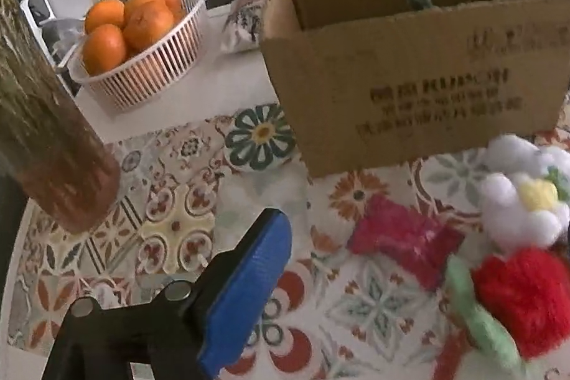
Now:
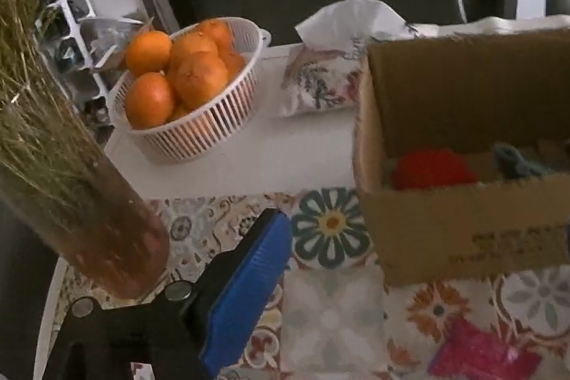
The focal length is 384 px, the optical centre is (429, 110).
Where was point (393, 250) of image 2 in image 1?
[302, 118]
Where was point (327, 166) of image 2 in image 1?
[261, 88]
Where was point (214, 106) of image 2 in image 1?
[161, 46]
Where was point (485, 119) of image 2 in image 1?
hidden
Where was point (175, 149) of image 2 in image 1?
[128, 94]
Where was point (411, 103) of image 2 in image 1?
[327, 11]
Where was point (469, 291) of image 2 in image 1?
[389, 177]
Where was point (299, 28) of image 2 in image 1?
out of view
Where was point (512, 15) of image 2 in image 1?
out of view
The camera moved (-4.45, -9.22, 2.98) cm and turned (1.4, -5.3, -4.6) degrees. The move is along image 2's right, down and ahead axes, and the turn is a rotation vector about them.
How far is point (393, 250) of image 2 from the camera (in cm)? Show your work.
In image 1: (302, 118)
Lens distortion: too large to triangulate
Depth by eye: about 25.4 cm
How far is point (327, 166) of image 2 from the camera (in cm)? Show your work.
In image 1: (261, 88)
Lens distortion: too large to triangulate
Depth by eye: about 41.3 cm
